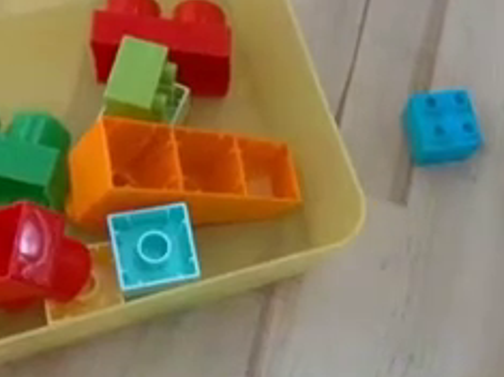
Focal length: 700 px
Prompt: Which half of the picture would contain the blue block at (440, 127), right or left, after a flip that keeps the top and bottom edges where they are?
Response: Left.

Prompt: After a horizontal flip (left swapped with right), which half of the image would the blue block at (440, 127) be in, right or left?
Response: Left.

